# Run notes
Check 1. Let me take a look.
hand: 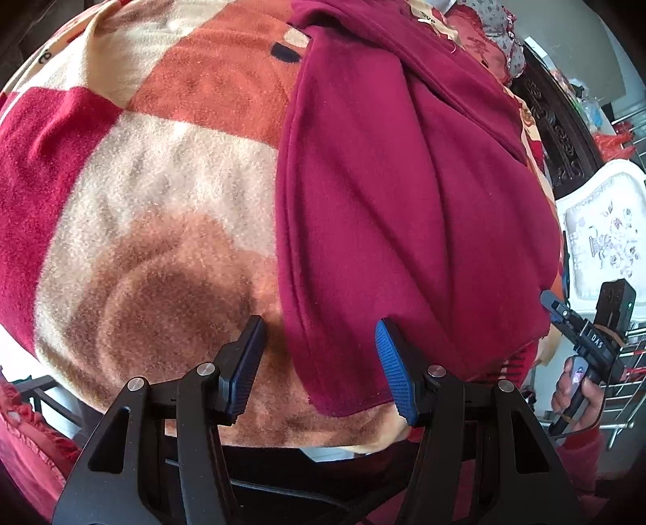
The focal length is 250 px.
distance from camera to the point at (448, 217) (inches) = 6.6
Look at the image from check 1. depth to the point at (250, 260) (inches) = 4.7
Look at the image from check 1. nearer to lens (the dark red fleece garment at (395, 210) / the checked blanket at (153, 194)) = checked blanket
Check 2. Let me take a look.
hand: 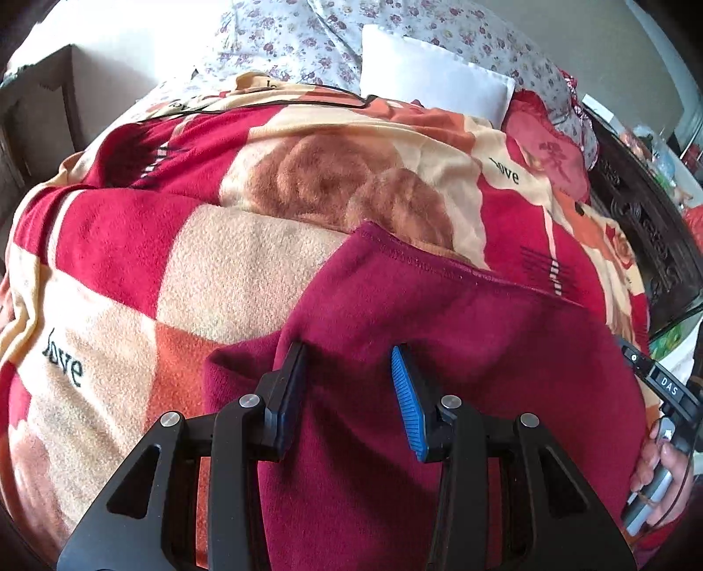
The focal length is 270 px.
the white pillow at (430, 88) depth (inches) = 17.1
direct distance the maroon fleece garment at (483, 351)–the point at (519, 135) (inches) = 28.5
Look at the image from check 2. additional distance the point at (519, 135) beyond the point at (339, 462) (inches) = 17.1
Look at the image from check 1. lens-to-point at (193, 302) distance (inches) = 4.0
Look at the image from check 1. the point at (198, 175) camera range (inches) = 4.5
